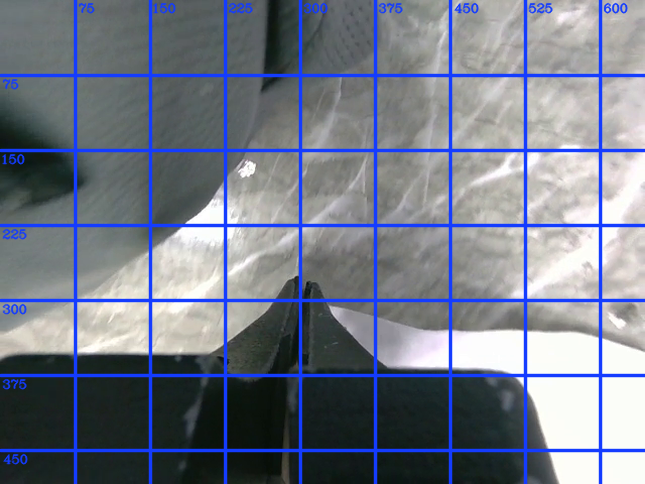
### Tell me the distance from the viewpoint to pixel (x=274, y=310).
11.2 cm

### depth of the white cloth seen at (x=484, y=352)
17.8 cm

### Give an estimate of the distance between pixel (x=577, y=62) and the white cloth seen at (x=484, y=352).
12.1 cm

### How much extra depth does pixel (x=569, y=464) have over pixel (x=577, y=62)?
7.7 cm

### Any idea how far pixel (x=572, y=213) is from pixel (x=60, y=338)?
21.5 cm

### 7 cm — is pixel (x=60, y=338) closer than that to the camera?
nope

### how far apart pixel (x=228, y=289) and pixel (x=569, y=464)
20.6 cm

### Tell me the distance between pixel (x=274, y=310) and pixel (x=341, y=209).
5.3 cm

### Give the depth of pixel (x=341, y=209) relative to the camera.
14.9 cm

